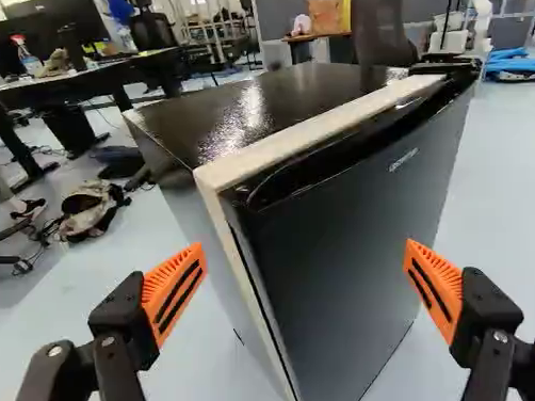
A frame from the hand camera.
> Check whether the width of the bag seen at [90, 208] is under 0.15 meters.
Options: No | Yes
No
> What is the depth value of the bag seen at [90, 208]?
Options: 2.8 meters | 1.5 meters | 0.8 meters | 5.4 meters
1.5 meters
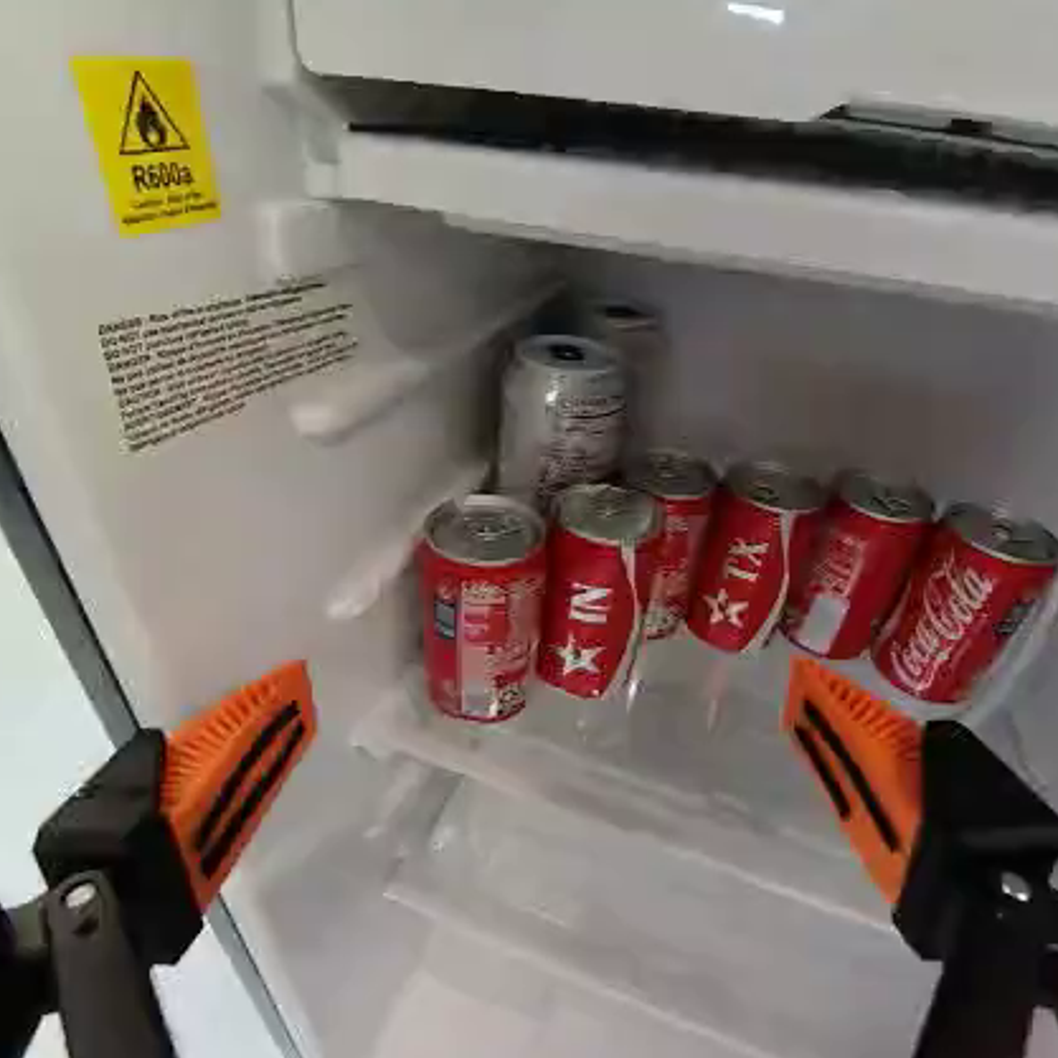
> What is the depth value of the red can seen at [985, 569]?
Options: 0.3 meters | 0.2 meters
0.3 meters
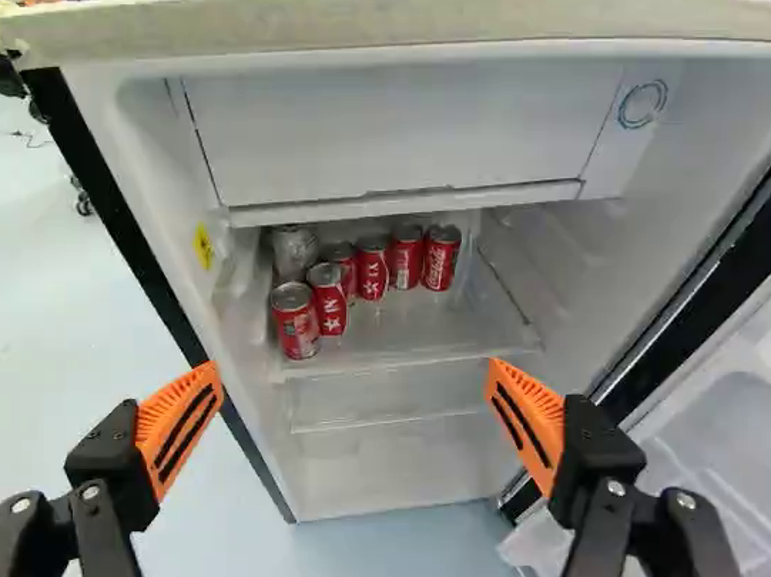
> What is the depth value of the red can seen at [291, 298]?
0.4 meters
